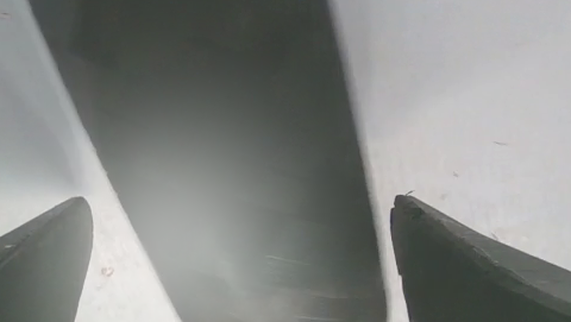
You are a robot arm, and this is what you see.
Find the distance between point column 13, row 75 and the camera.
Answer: 132 millimetres
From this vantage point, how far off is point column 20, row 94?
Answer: 135 millimetres
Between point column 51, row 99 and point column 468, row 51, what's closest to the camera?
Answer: point column 51, row 99
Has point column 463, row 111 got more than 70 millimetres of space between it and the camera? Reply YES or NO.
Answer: YES
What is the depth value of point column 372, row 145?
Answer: 170 millimetres
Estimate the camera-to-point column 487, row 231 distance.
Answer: 201 millimetres
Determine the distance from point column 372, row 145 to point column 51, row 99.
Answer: 100 millimetres
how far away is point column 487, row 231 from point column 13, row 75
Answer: 172 millimetres
